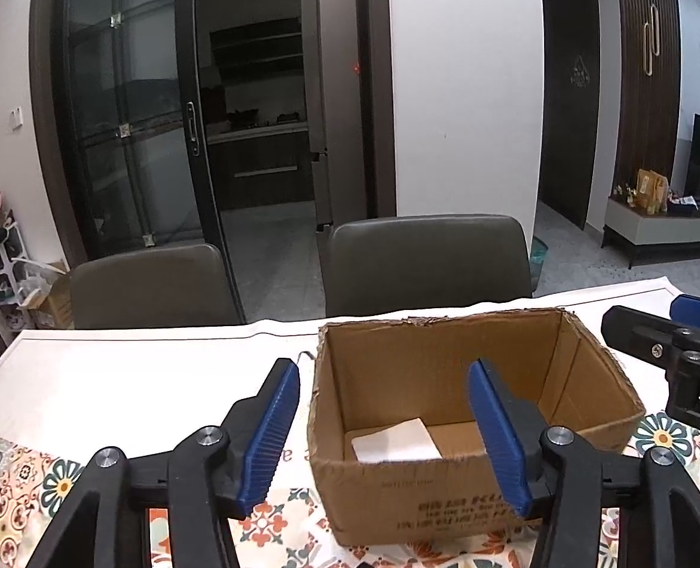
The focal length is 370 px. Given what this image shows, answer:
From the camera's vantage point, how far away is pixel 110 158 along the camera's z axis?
1.30m

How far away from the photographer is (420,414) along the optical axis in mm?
367

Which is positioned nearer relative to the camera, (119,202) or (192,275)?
(192,275)

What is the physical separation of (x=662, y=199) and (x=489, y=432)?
8.732 feet

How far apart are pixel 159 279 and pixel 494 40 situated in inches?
50.20

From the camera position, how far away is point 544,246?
175.0cm

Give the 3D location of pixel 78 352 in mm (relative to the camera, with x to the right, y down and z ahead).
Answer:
(-510, 129, 539)

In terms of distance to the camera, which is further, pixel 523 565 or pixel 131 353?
pixel 131 353

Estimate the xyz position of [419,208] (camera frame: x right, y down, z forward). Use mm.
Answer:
(262, -286, 1349)

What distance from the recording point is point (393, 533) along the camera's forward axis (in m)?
0.24

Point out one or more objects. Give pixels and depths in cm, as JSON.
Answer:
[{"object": "cardboard box", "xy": [471, 487], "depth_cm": 20.3}, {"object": "table", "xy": [149, 361], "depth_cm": 51.6}]

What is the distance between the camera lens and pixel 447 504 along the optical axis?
8.51 inches

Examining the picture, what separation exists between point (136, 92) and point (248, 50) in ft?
6.92

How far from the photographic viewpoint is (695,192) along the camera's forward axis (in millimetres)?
1883

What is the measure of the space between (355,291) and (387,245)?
0.10m

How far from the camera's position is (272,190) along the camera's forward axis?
10.607 feet

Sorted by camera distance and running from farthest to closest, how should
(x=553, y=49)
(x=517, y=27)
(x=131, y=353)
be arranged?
(x=553, y=49)
(x=517, y=27)
(x=131, y=353)

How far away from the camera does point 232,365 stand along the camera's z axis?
19.82 inches
